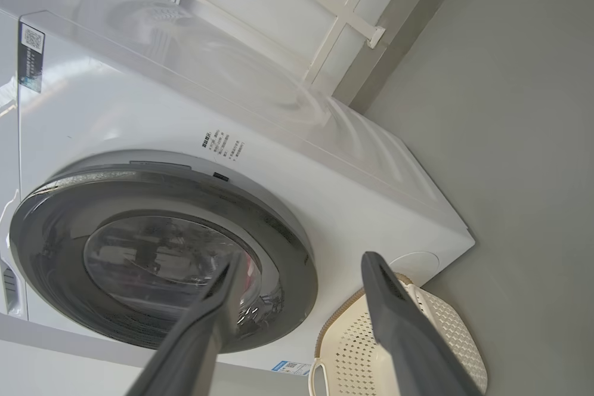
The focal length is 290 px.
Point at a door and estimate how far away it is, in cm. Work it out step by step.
Position in the image: (50, 237)
Edge pixels: (11, 247), (313, 264)
Size in the image = sqrt((313 - 11)^2 + (264 - 247)^2) = 302 px
Actual size ≈ 44.8 cm
Depth = focal length * actual size / size in the image = 290 * 44.8 / 302 = 43.0 cm
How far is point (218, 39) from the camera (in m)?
0.601
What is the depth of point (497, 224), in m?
0.507
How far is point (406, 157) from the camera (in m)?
0.675
